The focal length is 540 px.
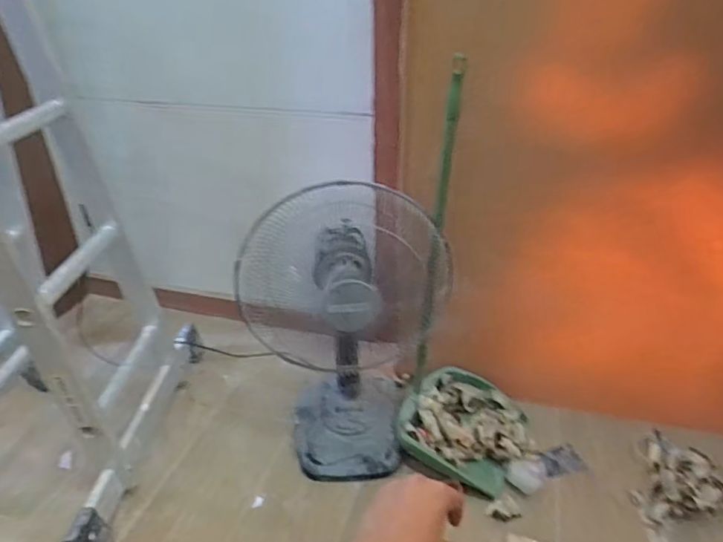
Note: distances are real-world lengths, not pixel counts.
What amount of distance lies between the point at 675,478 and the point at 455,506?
0.75 metres

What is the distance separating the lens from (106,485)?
1073mm

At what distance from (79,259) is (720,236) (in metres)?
1.21

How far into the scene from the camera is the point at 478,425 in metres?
1.19

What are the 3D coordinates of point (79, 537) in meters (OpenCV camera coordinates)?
(-0.501, 0.476, 0.969)

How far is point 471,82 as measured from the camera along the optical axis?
4.441ft

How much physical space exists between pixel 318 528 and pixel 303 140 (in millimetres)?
919

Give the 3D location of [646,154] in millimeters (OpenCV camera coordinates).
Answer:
(562, -230, 1076)

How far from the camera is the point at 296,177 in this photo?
1474 mm

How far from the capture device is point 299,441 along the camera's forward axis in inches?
48.41

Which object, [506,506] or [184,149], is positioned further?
[184,149]

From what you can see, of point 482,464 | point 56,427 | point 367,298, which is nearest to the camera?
point 367,298

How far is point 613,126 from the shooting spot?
111.6cm

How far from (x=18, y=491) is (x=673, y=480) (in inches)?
53.67

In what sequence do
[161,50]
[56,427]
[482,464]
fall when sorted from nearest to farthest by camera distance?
1. [482,464]
2. [56,427]
3. [161,50]

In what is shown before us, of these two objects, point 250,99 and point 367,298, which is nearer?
point 367,298

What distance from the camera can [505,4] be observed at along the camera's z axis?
117.9 cm

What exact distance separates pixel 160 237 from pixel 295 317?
86.1 cm

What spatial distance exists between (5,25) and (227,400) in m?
0.92

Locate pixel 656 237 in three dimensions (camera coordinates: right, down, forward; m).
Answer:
(0.624, -0.071, 1.152)

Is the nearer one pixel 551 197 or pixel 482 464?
pixel 482 464

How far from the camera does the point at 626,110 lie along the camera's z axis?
42.18 inches

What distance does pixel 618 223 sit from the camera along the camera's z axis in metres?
1.24
